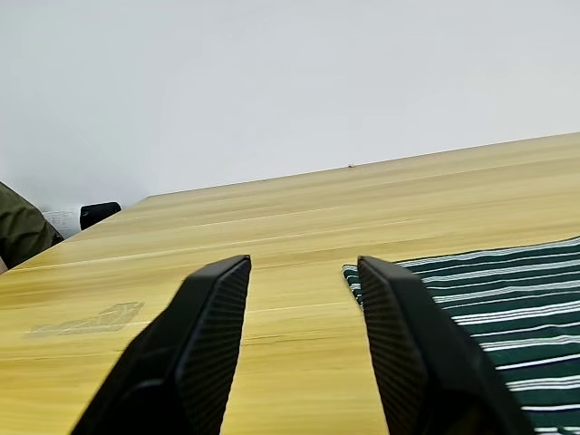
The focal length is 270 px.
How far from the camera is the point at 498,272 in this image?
290 millimetres

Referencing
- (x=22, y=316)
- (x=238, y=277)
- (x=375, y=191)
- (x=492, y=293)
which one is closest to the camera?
(x=238, y=277)

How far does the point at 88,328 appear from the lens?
318 millimetres

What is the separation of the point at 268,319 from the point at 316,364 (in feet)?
0.245

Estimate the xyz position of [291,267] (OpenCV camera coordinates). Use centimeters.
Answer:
(-0.3, 4.3, 36.8)

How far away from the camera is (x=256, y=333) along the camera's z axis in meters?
0.270

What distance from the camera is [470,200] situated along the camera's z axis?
0.480 m

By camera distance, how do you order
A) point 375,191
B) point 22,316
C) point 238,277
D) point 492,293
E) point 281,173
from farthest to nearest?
point 281,173 > point 375,191 > point 22,316 > point 492,293 > point 238,277

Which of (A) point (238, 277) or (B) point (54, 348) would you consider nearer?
(A) point (238, 277)

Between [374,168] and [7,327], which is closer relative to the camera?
[7,327]

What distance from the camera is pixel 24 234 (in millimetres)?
686

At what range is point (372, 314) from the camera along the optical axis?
3.32 inches

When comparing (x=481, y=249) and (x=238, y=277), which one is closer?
(x=238, y=277)

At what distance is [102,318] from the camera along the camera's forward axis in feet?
1.089

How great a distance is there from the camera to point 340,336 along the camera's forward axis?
252 millimetres

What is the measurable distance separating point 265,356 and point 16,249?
2.546ft

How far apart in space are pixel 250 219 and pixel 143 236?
0.711ft

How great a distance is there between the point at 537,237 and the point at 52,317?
0.621 meters

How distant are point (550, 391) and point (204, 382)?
0.753 feet

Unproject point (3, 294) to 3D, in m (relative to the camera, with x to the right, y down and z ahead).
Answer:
(-0.456, 0.092, 0.423)

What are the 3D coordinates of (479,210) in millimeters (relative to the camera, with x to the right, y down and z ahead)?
(300, -40, 442)

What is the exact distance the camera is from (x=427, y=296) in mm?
68

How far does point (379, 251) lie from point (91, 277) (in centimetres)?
43.7
